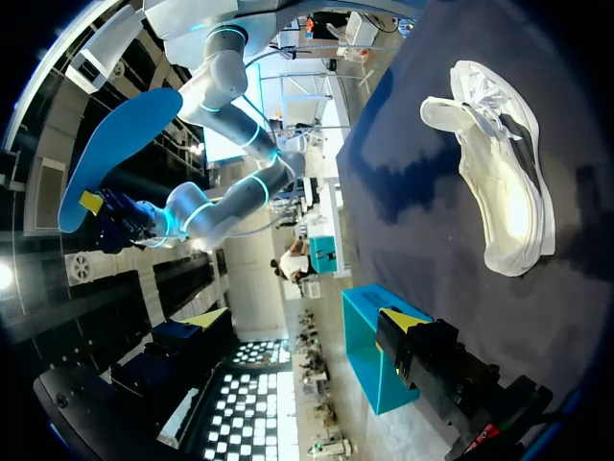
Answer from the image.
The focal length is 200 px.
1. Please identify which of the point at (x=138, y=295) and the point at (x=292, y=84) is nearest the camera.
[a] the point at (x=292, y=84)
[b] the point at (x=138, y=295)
[a]
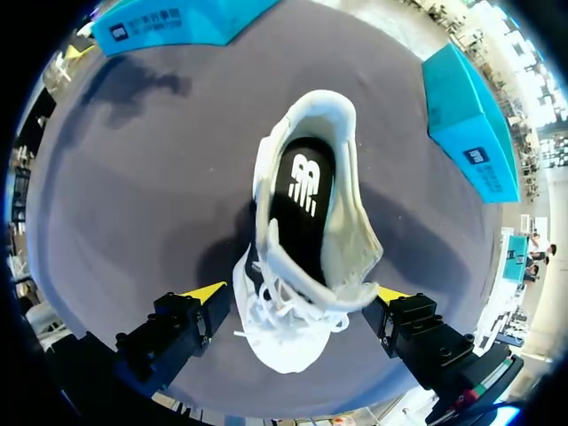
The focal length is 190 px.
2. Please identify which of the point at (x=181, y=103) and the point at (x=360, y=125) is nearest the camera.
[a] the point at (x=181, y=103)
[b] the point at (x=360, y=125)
[a]
